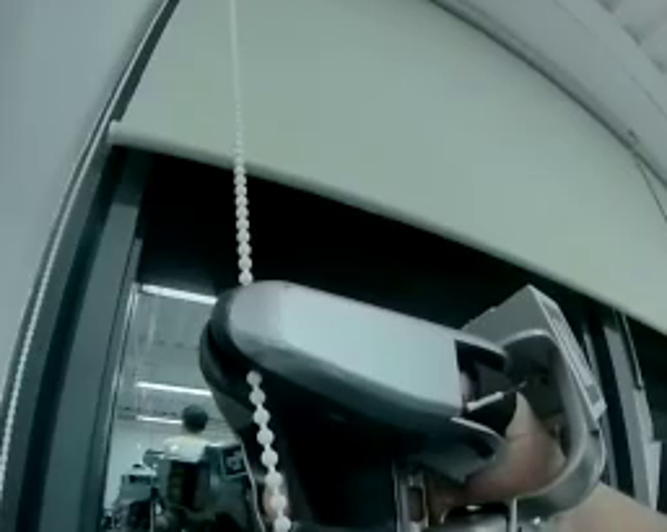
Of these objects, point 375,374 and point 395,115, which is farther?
point 395,115

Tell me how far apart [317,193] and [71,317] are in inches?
10.72

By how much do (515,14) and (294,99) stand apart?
103.5 centimetres

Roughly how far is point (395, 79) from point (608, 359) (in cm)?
60.4

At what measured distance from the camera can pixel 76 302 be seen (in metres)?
0.30

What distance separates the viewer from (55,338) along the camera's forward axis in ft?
0.86

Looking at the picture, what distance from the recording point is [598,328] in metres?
0.66

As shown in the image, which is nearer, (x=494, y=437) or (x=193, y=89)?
(x=494, y=437)

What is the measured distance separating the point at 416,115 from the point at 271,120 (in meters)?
0.27

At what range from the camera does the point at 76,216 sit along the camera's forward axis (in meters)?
0.31

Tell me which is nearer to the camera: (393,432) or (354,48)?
(393,432)

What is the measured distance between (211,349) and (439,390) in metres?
0.08

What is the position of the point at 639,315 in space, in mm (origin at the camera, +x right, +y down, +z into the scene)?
(628, 74, 710)

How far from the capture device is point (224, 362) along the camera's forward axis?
10.4 centimetres

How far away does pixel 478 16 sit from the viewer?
1093 mm

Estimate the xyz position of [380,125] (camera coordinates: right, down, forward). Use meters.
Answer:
(0.065, -0.193, 0.542)

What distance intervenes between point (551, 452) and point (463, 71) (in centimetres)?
87.2

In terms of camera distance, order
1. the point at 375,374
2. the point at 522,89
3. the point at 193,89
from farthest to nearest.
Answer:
the point at 522,89 > the point at 193,89 > the point at 375,374

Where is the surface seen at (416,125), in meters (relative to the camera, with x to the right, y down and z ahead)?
(0.125, -0.212, 0.592)

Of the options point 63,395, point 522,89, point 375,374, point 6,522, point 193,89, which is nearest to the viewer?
point 375,374

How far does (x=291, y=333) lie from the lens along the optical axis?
0.351 ft

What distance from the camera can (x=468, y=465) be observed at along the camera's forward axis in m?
0.15

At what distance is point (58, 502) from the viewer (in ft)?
0.69
